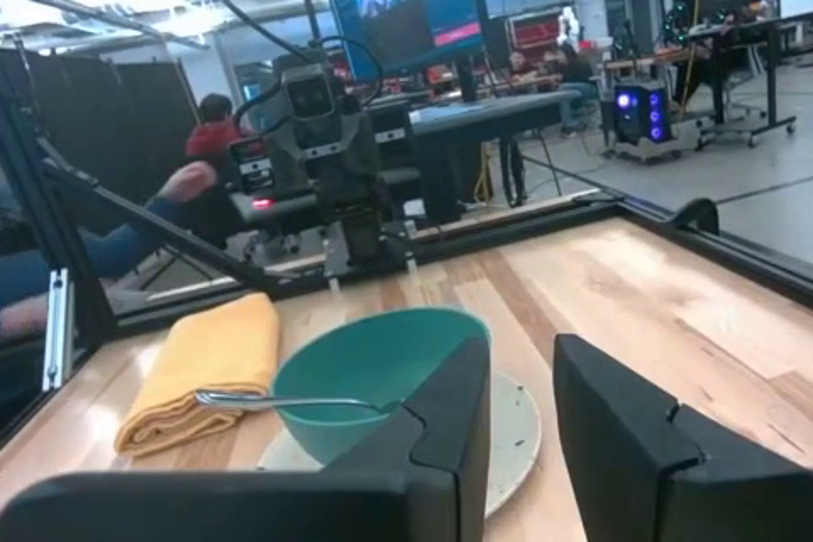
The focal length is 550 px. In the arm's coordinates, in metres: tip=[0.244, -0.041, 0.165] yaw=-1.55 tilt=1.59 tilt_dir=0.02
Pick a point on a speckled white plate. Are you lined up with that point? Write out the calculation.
Speckled white plate: at (514, 412)
Spot straight below the gripper: below the image
Error right in the image ≈ -0.004 m
Error up in the image ≈ 0.248 m
Image right, in the arm's axes = (cos(yaw), sin(yaw)) = (cos(-1.55), sin(-1.55)) = (0.021, -1.000)
Image up, in the arm's axes = (-sin(yaw), cos(yaw)) = (1.000, 0.021)
Move = error right × image right + error up × image up = -0.004 × (0.021, -1.000) + 0.248 × (1.000, 0.021) = (0.248, 0.009) m
Target = tip + move = (0.244, -0.041) + (0.248, 0.009) = (0.492, -0.032) m
Length of the move = √(0.248² + 0.009²) = 0.248 m
Lined up (within 0.02 m)? 0.248 ≥ 0.02, so no
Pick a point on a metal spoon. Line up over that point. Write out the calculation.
Metal spoon: at (266, 400)
Spot straight below the gripper: below the image
Error right in the image ≈ -0.153 m
Error up in the image ≈ 0.192 m
Image right, in the arm's axes = (cos(yaw), sin(yaw)) = (cos(-1.55), sin(-1.55)) = (0.021, -1.000)
Image up, in the arm's axes = (-sin(yaw), cos(yaw)) = (1.000, 0.021)
Move = error right × image right + error up × image up = -0.153 × (0.021, -1.000) + 0.192 × (1.000, 0.021) = (0.189, 0.157) m
Target = tip + move = (0.244, -0.041) + (0.189, 0.157) = (0.433, 0.116) m
Length of the move = √(0.189² + 0.157²) = 0.246 m
Lined up before moving (within 0.02 m)? 0.246 ≥ 0.02, so no
